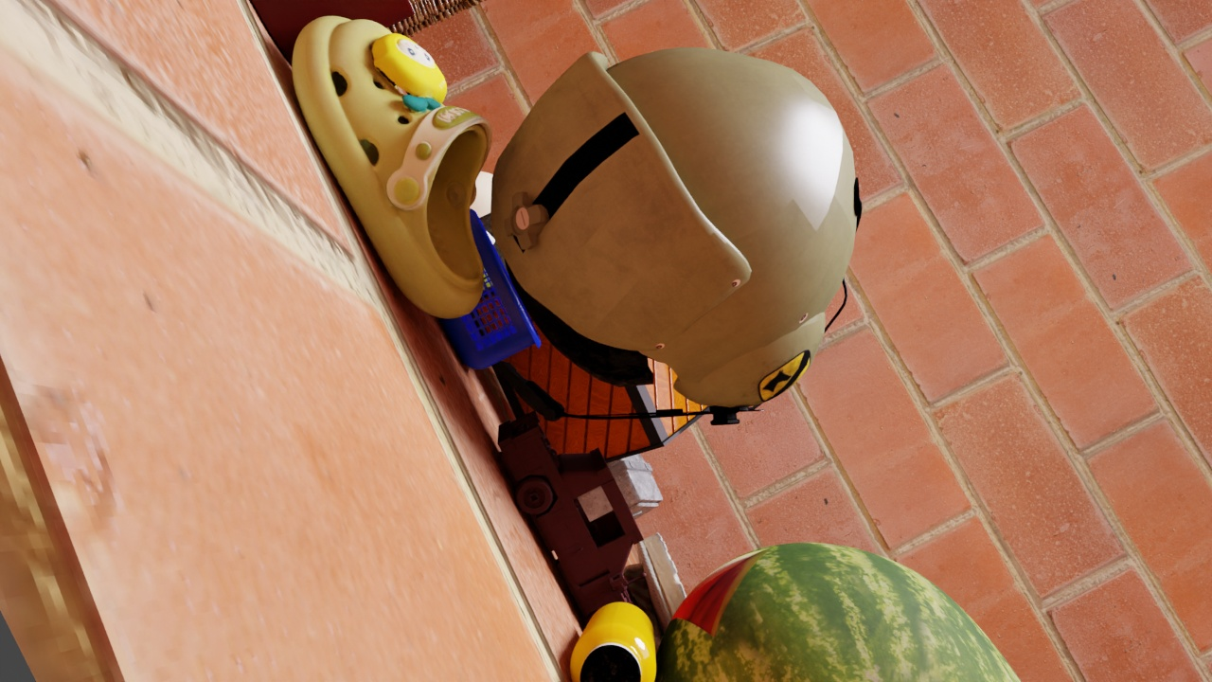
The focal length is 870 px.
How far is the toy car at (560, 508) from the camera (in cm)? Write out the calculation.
Edge pixels: (524, 414), (623, 601)
Actual size ~ 14.3 cm
Size in pixels = sqrt((623 - 524)**2 + (601 - 414)**2) = 212 px
Depth = focal length * actual size / size in pixels = 870 * 14.3 / 212 = 58.7 cm
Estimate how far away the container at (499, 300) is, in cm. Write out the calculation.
Edge pixels: (470, 210), (534, 347)
Actual size ~ 11.5 cm
Size in pixels = sqrt((534 - 470)**2 + (347 - 210)**2) = 151 px
Depth = focal length * actual size / size in pixels = 870 * 11.5 / 151 = 66.3 cm
